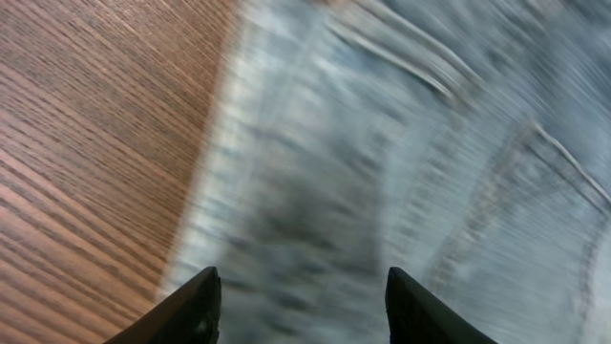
The camera's distance to point (x=141, y=95) comes out to 11.4 cm.
The distance of point (x=163, y=158) from point (x=123, y=262) is about 4.8 cm.
In this image, the depth of point (x=123, y=262) is roughly 12.8 cm.
Between point (x=22, y=64) and point (x=178, y=285), the more distant from the lens is point (x=178, y=285).
